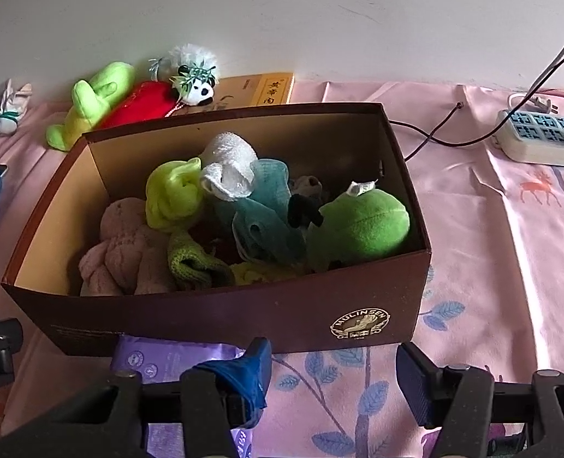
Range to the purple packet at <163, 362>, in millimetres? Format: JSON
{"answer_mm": 256}
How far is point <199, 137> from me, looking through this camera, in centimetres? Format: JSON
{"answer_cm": 41.1}
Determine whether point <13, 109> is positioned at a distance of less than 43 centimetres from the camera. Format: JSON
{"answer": false}
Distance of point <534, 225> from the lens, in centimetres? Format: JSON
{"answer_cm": 38.9}
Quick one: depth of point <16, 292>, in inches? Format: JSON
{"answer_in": 10.2}
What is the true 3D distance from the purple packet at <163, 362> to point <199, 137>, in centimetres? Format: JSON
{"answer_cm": 23.9}
